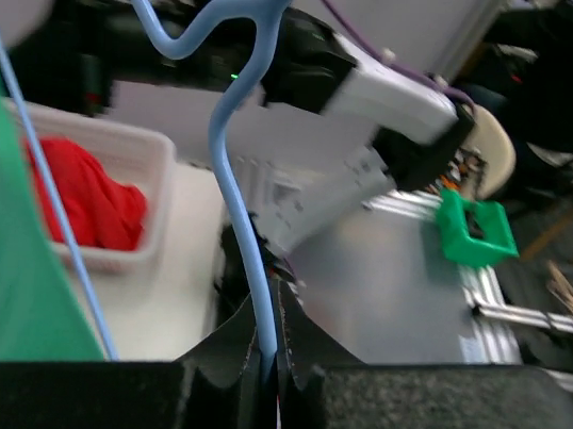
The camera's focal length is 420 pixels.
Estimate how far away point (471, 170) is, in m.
1.033
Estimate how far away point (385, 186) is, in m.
0.534
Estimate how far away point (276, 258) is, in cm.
60.1
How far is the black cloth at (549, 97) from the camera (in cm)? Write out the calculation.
Actual span ~ 50.5 cm
Edges: (549, 10), (549, 149)
Apparent span = 149 - 10 = 139 px
Depth = focal length * actual span / apparent span = 420 * 50.5 / 139 = 152.6 cm
